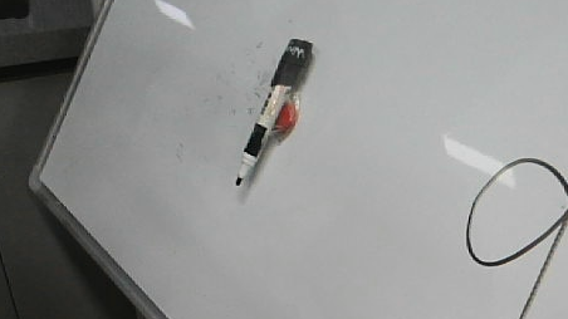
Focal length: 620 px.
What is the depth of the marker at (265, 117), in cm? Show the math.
True span ≈ 13.4 cm
Opposite edges: (237, 175), (304, 40)
Apparent span = sqrt((304 - 237)^2 + (175 - 40)^2) = 151 px
Distance from the camera = focal length * true span / apparent span = 620 * 13.4 / 151 = 55.0 cm
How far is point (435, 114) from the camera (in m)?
0.471
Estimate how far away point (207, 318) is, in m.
0.589
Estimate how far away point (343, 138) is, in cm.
52.2
